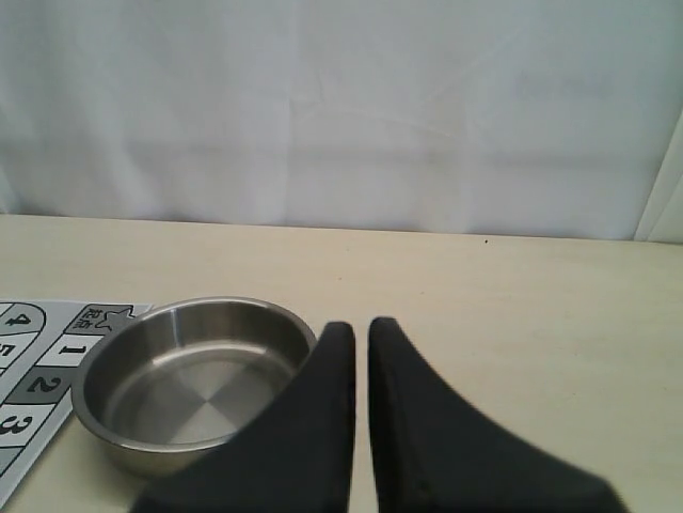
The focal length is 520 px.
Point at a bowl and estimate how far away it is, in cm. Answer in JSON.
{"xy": [169, 385], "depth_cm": 44.0}
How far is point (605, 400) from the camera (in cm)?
43.2
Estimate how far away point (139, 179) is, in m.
0.736
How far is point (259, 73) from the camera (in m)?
0.657
